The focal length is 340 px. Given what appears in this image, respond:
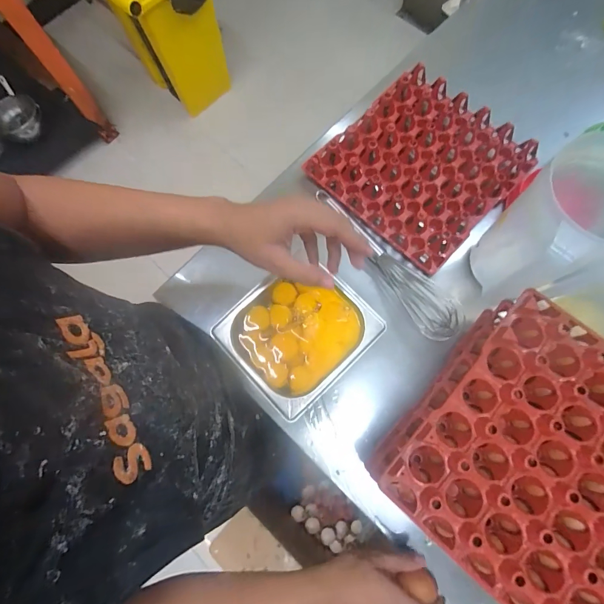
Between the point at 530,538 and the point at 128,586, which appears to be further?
the point at 530,538

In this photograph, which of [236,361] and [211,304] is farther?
[211,304]

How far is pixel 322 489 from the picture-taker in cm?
114.3

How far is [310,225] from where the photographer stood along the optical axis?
0.319 meters

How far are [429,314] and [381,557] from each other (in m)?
0.333

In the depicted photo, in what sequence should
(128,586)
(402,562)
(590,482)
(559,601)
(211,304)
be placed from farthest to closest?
(211,304) → (402,562) → (590,482) → (559,601) → (128,586)

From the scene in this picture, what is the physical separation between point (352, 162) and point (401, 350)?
0.309m

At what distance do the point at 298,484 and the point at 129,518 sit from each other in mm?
1059

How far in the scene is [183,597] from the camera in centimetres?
34.9

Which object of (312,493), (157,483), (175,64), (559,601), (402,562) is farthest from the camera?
(175,64)

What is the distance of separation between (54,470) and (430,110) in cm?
71.5

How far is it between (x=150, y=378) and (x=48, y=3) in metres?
2.466

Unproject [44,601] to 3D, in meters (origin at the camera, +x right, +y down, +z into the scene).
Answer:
(-0.116, 0.135, 0.155)

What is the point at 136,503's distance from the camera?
0.211 metres

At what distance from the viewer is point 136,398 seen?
0.261 m

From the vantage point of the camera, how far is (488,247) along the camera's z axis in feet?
1.631

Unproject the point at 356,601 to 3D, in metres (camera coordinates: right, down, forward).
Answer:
(0.064, 0.351, 0.404)

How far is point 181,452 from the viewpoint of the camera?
25.2cm

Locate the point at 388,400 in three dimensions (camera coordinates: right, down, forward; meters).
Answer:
(0.130, 0.149, 0.519)

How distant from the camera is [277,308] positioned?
1.531 ft

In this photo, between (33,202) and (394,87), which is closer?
(33,202)

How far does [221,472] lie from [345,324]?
242 mm

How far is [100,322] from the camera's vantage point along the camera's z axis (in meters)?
0.259
